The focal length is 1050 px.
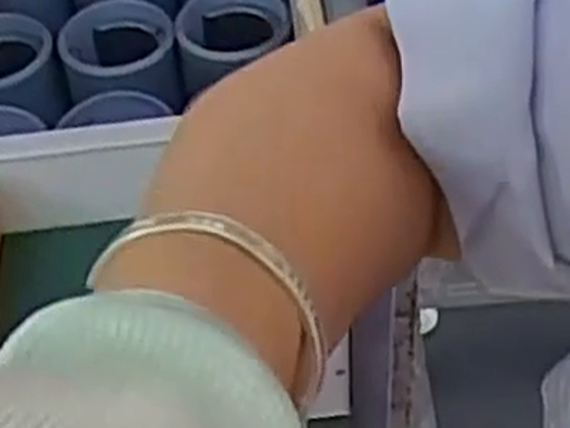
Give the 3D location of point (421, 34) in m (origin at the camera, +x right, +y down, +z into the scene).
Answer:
(0.038, -0.050, 0.298)

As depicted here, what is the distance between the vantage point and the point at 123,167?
1.978 ft

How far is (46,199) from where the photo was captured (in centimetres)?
61.3

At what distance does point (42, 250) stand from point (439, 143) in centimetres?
40.0

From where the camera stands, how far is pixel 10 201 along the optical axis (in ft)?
2.007

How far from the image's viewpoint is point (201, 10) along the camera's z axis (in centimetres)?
74.4

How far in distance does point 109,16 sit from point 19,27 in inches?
2.55

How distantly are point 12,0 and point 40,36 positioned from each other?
62 mm

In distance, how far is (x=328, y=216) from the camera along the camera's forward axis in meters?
0.292

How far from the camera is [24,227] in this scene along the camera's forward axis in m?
0.629

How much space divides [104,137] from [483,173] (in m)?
0.345

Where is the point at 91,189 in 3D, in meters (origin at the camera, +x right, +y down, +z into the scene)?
(-0.113, -0.015, 0.613)

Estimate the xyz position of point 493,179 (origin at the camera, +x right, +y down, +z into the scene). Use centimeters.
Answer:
(5.6, -0.9, 28.4)

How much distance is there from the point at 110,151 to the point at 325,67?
30.1cm

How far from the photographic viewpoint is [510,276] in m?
0.314

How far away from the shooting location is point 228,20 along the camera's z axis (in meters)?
0.744

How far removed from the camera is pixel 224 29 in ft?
2.437
